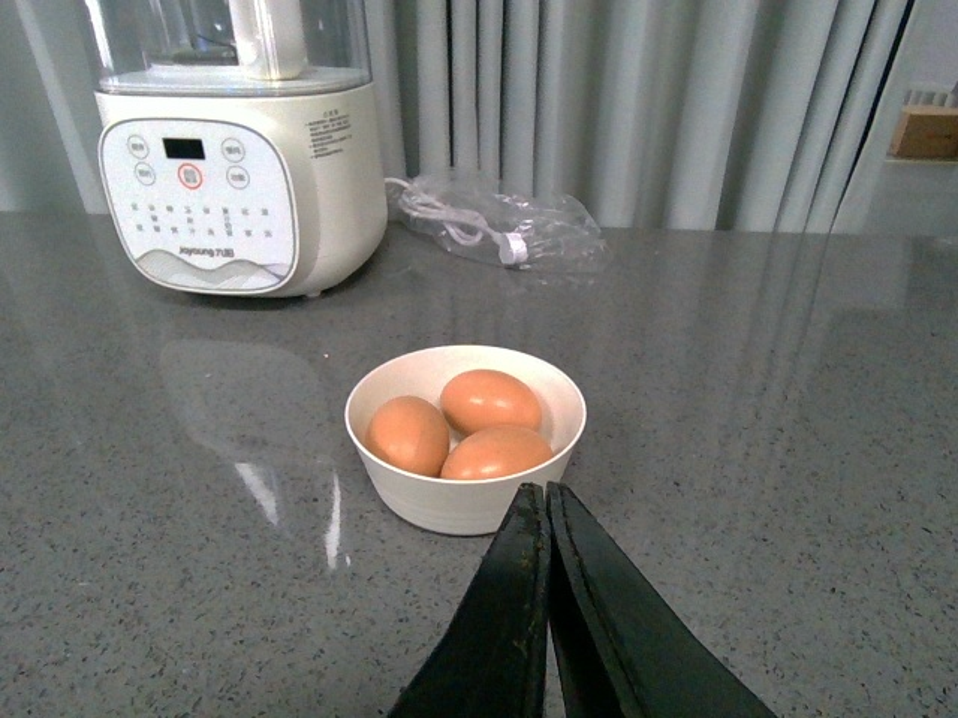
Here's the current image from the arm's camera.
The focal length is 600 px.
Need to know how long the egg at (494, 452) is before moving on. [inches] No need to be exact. 2
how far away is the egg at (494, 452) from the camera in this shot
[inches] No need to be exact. 11
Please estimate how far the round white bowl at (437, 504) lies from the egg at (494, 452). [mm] 34
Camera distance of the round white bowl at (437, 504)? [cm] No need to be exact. 26
